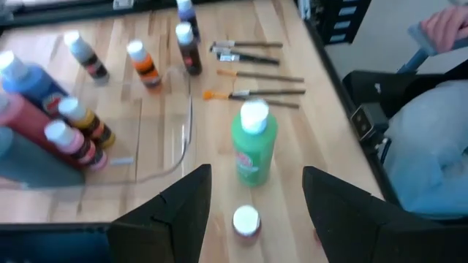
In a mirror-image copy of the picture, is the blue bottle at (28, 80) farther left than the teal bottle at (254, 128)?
No
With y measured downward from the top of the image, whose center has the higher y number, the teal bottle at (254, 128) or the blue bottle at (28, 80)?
The teal bottle
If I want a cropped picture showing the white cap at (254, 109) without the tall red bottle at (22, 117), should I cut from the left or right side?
Left
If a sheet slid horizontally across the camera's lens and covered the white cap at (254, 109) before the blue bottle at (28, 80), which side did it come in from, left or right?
Right
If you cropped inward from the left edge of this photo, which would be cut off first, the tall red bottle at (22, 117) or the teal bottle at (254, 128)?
The tall red bottle
